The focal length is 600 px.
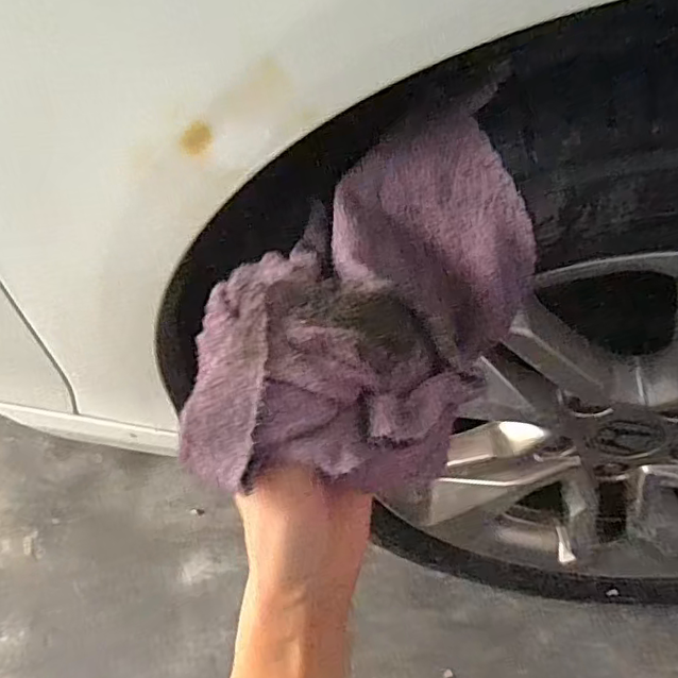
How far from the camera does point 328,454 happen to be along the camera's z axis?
0.261 metres

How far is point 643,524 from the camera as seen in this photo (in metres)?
0.572

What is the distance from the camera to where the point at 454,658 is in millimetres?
681

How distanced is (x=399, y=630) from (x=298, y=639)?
462mm

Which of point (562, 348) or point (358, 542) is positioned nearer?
point (358, 542)

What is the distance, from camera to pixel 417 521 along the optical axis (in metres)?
0.618

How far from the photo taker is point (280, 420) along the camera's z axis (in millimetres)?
258

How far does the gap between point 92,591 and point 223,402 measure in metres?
0.611

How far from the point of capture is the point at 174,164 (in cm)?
29.6

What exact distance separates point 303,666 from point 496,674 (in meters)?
0.480

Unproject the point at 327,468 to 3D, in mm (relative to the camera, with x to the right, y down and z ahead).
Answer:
(-5, 55, 260)

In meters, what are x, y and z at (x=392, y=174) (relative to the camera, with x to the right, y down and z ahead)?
(0.028, -0.087, 0.314)

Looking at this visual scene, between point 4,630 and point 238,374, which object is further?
point 4,630

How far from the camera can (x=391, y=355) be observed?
287 millimetres

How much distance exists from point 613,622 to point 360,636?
0.288 metres

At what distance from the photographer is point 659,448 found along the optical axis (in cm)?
50.9

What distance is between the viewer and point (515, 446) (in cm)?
50.9

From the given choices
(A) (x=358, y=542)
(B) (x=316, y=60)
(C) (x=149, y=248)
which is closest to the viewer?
(B) (x=316, y=60)

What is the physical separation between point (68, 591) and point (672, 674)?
2.273 feet

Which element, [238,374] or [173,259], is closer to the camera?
[238,374]

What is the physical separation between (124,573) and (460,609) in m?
0.407

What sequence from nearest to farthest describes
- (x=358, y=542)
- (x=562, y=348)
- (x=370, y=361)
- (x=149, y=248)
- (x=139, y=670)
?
1. (x=370, y=361)
2. (x=358, y=542)
3. (x=149, y=248)
4. (x=562, y=348)
5. (x=139, y=670)

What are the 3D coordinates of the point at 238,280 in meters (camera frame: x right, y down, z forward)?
(-0.049, -0.029, 0.293)
